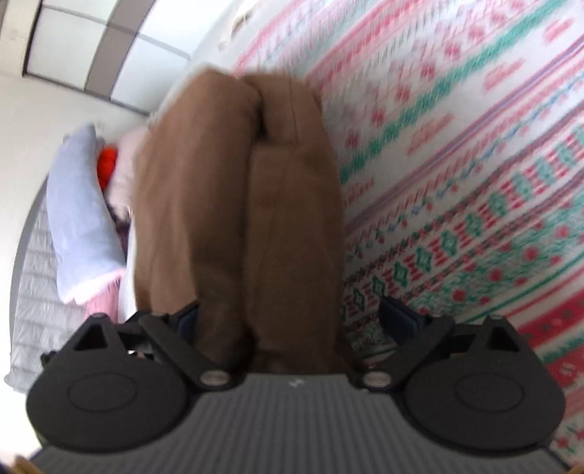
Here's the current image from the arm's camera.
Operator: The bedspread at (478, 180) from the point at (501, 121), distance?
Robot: Roughly 4.3 cm in a straight line.
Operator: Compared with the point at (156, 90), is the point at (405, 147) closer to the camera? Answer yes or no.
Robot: yes
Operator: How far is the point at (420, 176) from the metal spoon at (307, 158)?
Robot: This photo doesn't show any metal spoon.
